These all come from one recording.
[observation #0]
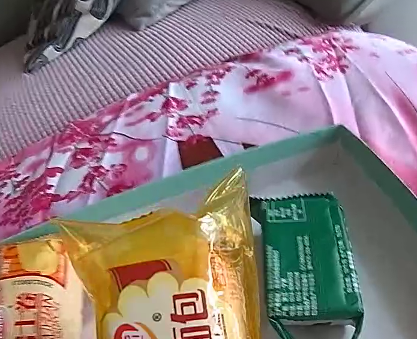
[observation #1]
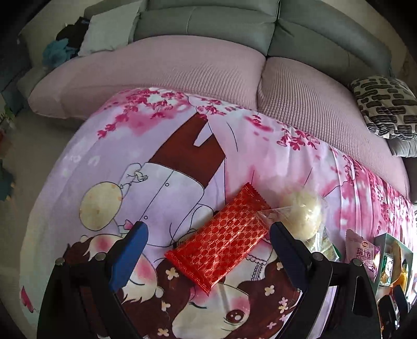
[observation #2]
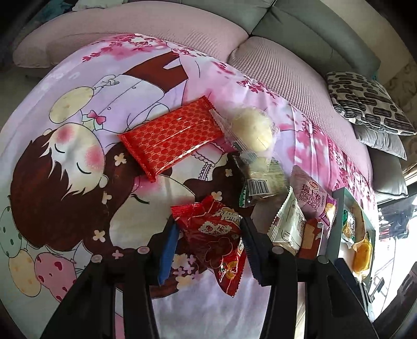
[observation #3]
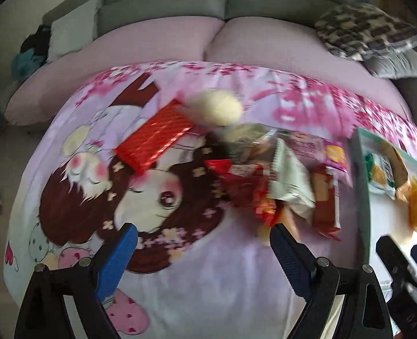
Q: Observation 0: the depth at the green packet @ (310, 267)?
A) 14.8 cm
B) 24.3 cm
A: A)
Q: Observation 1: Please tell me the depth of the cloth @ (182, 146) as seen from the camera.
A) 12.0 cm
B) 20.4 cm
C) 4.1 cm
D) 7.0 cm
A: B)
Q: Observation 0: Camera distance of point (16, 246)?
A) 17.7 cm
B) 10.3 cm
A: A)
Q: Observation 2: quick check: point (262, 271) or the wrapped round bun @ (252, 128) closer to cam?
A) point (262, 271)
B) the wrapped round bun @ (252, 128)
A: A)
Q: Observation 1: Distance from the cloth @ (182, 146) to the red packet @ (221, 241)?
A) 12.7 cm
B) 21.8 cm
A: A)
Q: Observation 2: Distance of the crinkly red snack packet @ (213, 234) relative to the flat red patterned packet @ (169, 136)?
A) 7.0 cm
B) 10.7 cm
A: B)
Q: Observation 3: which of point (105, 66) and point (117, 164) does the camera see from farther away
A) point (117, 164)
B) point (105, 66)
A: B)
